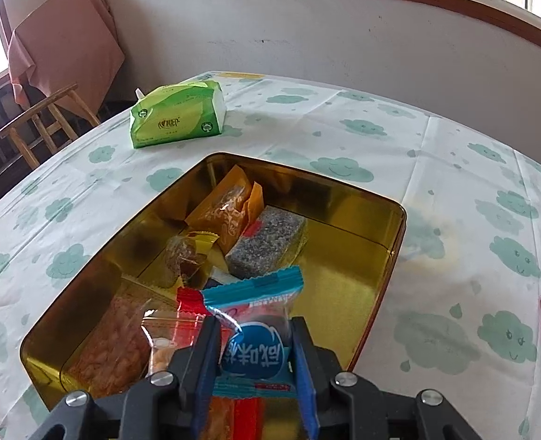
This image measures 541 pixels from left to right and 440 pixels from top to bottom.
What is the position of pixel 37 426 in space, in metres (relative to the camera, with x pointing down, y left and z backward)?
(0.152, 0.176, -0.120)

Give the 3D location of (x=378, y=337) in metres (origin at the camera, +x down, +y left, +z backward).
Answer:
(0.077, -0.074, -0.173)

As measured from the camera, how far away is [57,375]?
0.14 m

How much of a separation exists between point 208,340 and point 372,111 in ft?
1.46

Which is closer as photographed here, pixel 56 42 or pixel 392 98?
pixel 392 98

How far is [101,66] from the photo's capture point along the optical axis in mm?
1662

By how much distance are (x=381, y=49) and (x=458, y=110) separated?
37.0 cm

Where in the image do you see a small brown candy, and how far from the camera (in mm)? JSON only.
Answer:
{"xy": [183, 254], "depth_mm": 201}

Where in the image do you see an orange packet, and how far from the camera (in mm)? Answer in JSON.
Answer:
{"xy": [228, 207], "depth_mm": 221}

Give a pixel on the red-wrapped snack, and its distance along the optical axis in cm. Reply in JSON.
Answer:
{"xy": [246, 435], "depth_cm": 11.3}

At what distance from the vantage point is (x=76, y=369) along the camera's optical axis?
0.14 metres

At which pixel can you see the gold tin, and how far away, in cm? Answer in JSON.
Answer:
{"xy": [356, 223], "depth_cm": 22.7}

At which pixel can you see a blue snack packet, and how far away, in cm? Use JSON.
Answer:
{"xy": [253, 348], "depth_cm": 9.5}

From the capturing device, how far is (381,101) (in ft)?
1.52

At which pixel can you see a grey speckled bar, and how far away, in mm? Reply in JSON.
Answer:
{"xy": [264, 242], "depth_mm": 202}

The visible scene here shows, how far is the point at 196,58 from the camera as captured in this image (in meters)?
1.49

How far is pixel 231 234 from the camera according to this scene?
0.22 metres

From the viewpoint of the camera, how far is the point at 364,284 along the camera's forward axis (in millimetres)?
206

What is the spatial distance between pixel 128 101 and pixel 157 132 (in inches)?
89.30

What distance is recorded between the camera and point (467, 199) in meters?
0.27

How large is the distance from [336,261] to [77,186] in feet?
1.17

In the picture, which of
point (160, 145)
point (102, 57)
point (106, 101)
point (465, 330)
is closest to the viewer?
point (465, 330)

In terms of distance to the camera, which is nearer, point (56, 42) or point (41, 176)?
point (41, 176)
